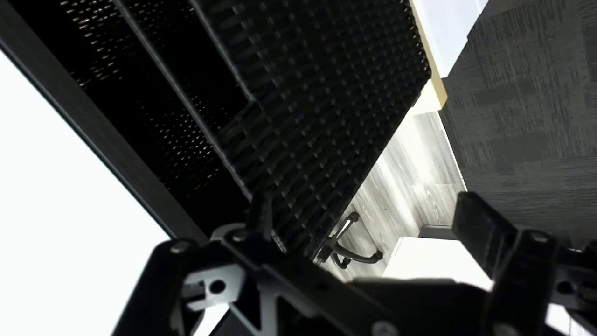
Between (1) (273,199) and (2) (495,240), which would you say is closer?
(2) (495,240)

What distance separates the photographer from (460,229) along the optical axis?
157mm

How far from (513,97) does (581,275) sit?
1.457 meters

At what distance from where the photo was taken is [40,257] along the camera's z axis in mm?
184

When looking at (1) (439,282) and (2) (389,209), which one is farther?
(2) (389,209)

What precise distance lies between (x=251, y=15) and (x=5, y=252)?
0.635 feet

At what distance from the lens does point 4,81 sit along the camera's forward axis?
0.569 ft

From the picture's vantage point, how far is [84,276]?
7.80 inches

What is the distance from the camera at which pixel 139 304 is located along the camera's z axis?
8.4cm

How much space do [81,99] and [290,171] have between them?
13.4 cm

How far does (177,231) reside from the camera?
22.9 centimetres

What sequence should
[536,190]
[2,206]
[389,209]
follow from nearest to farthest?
[2,206] < [536,190] < [389,209]

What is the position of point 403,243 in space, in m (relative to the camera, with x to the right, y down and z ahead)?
(0.620, 0.446, 2.059)

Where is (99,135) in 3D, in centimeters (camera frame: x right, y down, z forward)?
(-11.7, -2.0, 19.9)

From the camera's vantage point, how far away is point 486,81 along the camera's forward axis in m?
1.345

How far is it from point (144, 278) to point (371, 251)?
2.515m

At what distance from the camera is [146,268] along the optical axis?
0.322 ft

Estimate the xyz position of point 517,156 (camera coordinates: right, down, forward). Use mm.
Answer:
(927, -56, 1465)

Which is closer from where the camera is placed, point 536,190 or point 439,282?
point 439,282

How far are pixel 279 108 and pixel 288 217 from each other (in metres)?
0.077

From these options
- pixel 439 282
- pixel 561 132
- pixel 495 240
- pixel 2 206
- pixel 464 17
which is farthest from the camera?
pixel 561 132

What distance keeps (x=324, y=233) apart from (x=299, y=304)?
0.618 ft

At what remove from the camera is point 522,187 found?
1.541 meters
